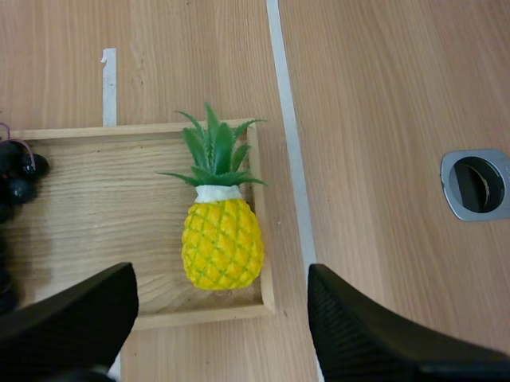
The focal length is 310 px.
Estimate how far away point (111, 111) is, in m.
0.280
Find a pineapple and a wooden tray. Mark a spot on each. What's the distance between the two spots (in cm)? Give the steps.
Pineapple: at (221, 238), depth ~ 19.8 cm
Wooden tray: at (103, 211), depth ~ 25.3 cm
Difference across the image ~ 10.4 cm
Depth difference = 25.3 - 19.8 = 5.5 cm
Total distance = sqrt(difference across the image**2 + depth difference**2) = sqrt(10.4**2 + 5.5**2) = 11.8 cm
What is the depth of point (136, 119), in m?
0.280
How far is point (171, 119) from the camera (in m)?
0.283
